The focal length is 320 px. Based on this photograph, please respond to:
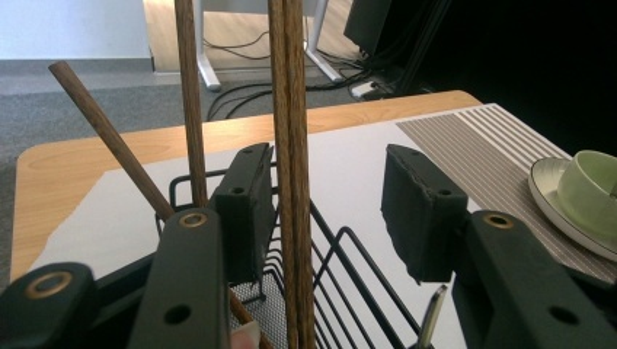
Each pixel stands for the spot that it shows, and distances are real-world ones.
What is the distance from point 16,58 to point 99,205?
1.532m

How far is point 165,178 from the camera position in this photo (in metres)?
0.331

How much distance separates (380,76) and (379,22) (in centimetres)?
35.2

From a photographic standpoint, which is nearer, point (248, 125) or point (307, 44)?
point (248, 125)

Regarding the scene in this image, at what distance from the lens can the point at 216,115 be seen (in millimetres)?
1478

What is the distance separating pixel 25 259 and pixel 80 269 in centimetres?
28.4

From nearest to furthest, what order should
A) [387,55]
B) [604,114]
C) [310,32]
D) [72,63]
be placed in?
[604,114]
[72,63]
[387,55]
[310,32]

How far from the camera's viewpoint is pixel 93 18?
133.7 centimetres

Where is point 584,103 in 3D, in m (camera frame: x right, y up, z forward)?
(1.015, 0.254, 1.143)

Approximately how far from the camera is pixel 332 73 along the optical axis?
1.975 m

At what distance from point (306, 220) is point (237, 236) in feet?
0.315

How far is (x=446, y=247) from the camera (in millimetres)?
82

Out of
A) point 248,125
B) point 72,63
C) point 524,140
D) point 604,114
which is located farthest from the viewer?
point 72,63

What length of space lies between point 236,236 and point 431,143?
47.0 cm

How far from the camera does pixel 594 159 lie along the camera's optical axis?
17.01 inches

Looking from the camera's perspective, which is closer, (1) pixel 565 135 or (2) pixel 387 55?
(1) pixel 565 135

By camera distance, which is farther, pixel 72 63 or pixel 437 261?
pixel 72 63

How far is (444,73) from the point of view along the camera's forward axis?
1.683m

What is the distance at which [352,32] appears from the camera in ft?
7.061

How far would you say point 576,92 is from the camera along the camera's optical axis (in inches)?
45.57

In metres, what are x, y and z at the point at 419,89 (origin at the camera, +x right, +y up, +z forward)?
(0.643, 0.478, 1.784)

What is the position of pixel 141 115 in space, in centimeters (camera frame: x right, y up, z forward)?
(-71.9, 25.3, 136.6)
